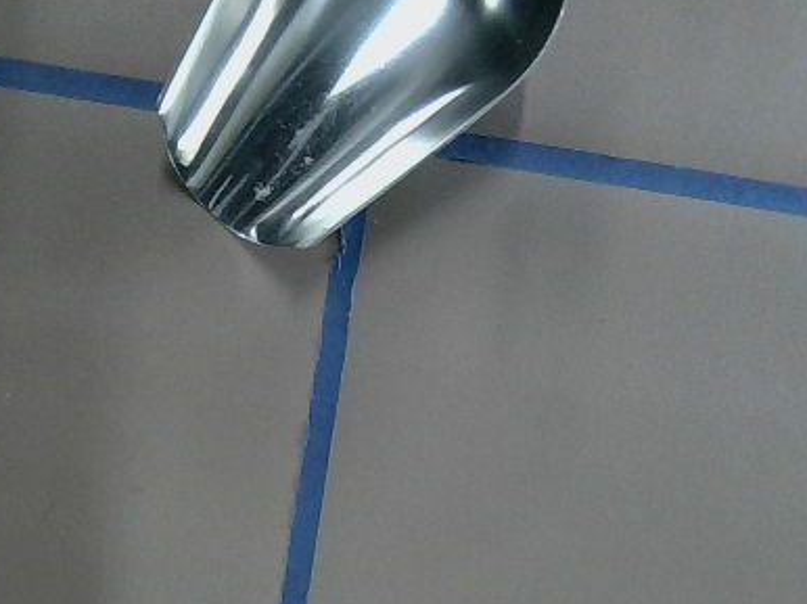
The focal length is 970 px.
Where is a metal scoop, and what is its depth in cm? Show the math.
Position in the image: (356, 42)
Edge pixels: (168, 84), (513, 84)
Apparent size = 513 - 168 = 345 px
True size: about 11.3 cm
Depth = focal length * true size / apparent size = 970 * 11.3 / 345 = 31.8 cm
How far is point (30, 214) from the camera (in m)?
0.339
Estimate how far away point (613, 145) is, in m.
0.345
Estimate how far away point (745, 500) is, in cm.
36.0
